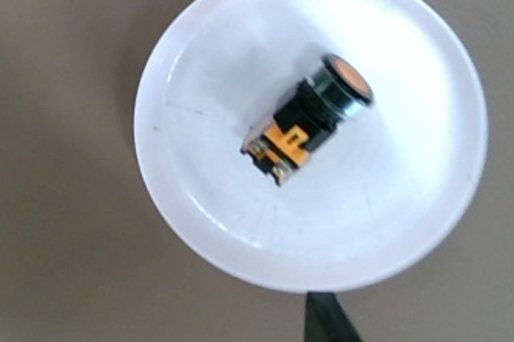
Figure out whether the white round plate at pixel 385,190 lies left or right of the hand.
right
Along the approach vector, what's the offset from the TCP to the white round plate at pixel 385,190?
~16.6 cm
